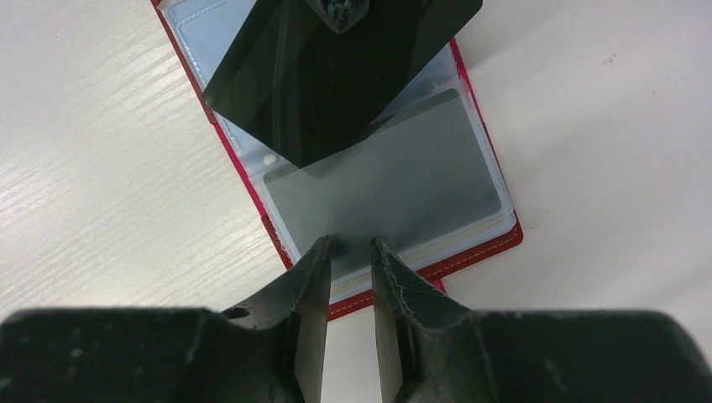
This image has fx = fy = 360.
The distance from the camera to the surface at <69, 158> comes out to 155 mm.
The distance between the lens and the surface at <308, 35> is 111 mm.
In this image, the depth of the surface at <394, 245> is roughly 152 mm.
